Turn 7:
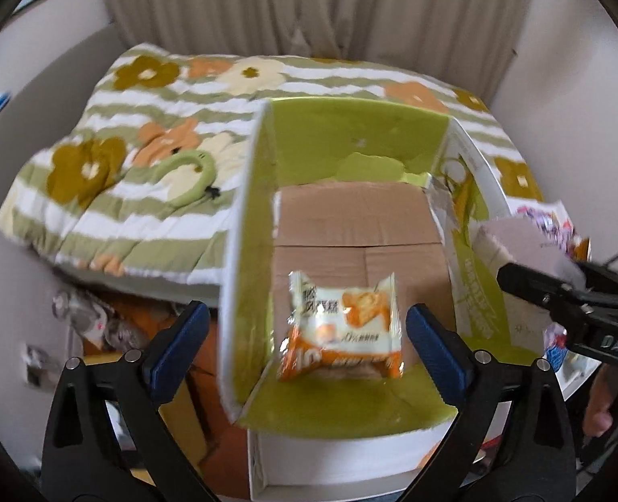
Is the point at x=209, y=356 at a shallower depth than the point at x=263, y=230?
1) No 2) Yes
1

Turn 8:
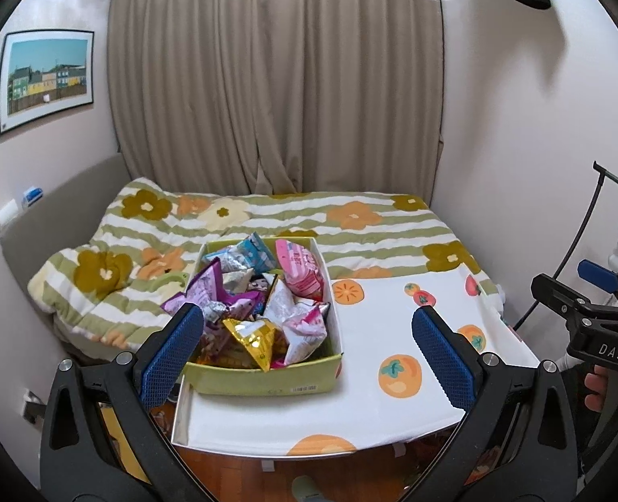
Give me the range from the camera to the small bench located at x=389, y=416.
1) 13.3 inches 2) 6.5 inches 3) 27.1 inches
1

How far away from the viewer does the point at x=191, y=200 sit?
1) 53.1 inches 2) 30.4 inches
1

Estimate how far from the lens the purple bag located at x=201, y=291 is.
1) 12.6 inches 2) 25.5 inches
1

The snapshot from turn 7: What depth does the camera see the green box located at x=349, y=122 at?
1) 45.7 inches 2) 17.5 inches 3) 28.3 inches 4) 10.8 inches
4

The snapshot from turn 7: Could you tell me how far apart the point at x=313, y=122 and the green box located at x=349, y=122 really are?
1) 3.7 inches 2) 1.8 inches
2

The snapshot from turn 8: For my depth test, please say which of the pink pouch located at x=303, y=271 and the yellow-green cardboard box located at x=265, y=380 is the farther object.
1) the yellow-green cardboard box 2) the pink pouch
2

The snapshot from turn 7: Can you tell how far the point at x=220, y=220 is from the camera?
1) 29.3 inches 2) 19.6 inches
2

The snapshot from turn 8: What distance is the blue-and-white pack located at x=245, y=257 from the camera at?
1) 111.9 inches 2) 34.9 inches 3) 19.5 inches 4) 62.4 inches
3

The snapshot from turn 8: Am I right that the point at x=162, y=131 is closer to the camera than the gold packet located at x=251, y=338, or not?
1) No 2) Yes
1

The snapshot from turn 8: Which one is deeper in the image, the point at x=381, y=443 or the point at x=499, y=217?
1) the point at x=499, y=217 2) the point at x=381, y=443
1

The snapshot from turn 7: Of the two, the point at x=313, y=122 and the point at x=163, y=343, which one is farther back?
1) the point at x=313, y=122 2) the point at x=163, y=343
1

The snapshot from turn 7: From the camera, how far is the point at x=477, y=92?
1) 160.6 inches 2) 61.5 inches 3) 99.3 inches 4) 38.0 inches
4

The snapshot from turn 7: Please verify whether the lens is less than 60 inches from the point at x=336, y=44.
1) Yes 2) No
1

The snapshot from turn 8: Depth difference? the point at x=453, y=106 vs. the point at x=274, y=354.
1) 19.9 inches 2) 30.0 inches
2

